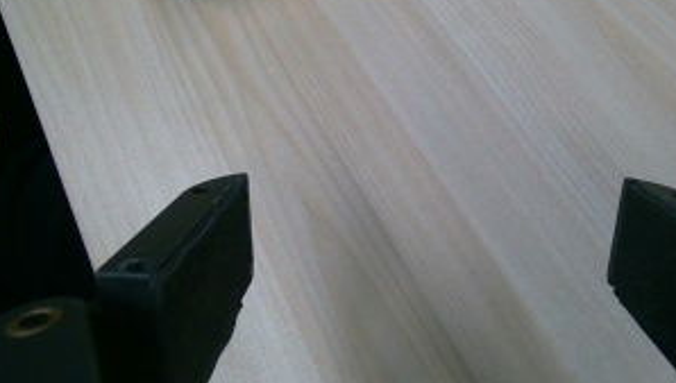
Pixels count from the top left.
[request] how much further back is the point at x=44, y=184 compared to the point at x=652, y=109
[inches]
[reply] 5.4 in
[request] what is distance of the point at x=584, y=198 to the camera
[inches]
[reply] 5.5 in
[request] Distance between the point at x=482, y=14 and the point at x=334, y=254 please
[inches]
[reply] 3.8 in
